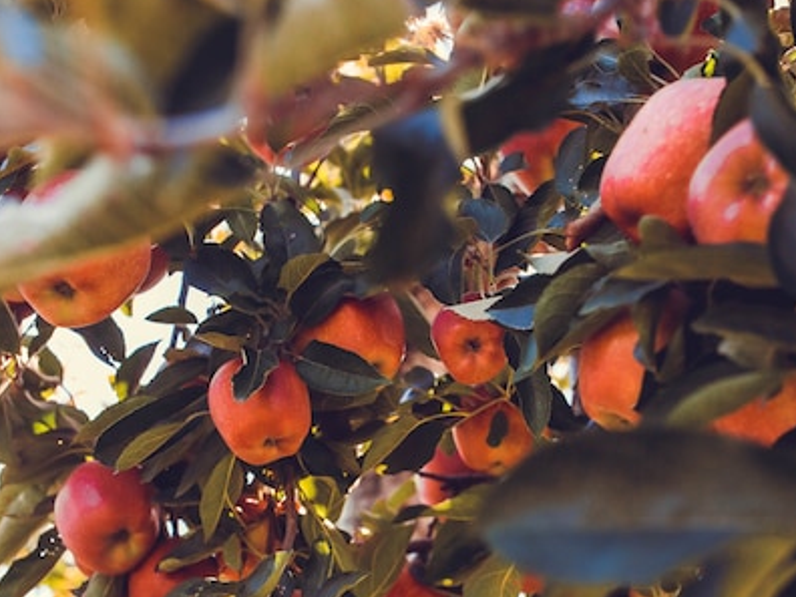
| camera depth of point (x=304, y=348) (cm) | 132.9 |
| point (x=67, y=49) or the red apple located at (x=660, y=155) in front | point (x=67, y=49) |
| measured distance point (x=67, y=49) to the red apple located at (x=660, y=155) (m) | 0.416 |
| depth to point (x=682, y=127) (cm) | 100.4 |
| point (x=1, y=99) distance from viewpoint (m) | 0.640 |
